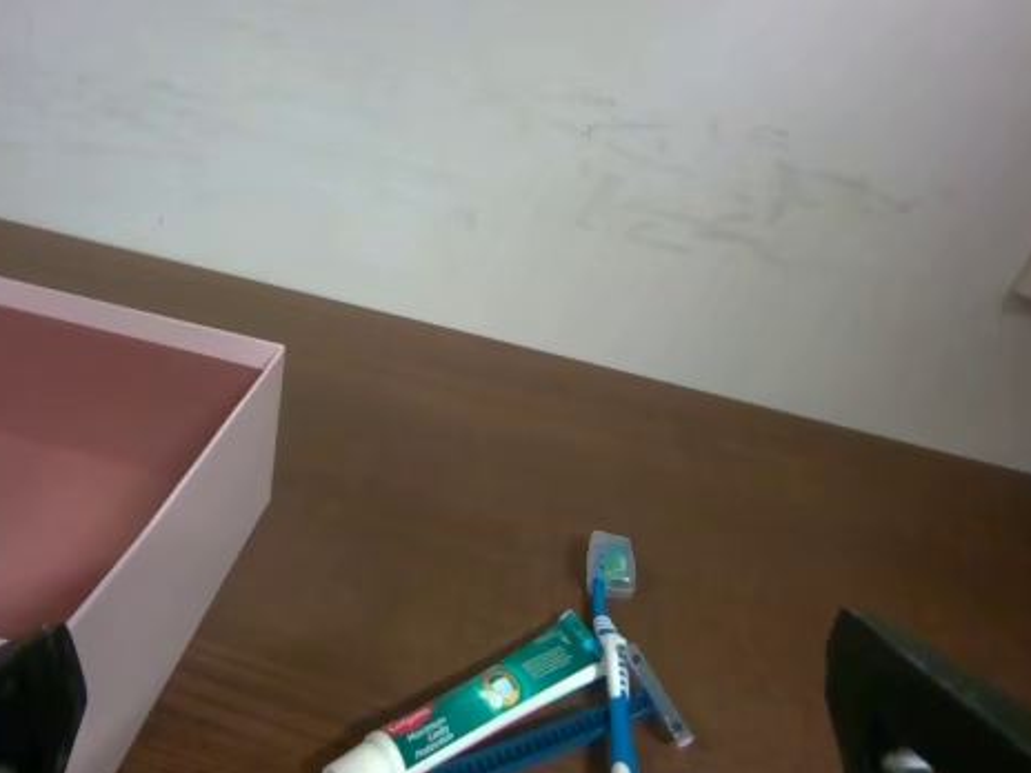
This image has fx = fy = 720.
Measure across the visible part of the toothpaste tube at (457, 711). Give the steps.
Real size ≈ 2.0 cm
Edge pixels: (447, 694), (477, 743)
Size in the image = √((477 − 447)² + (743 − 694)²) = 57 px
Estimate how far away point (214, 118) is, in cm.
59.3
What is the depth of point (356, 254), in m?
0.627
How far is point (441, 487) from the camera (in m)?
0.431
